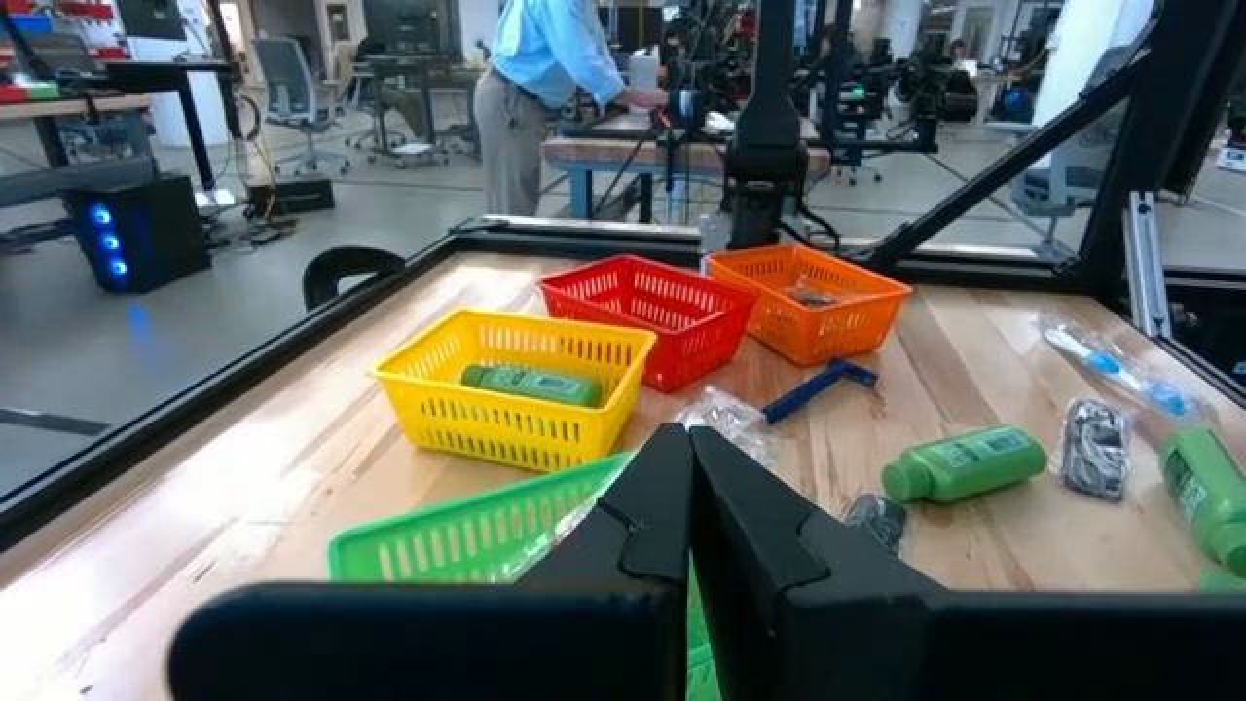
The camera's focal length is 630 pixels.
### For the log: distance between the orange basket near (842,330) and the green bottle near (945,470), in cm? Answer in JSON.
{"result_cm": 17.6}

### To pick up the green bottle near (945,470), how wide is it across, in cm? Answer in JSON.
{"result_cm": 3.3}

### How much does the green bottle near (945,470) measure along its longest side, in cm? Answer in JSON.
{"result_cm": 9.8}

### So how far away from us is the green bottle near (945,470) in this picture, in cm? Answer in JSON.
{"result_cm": 35.2}

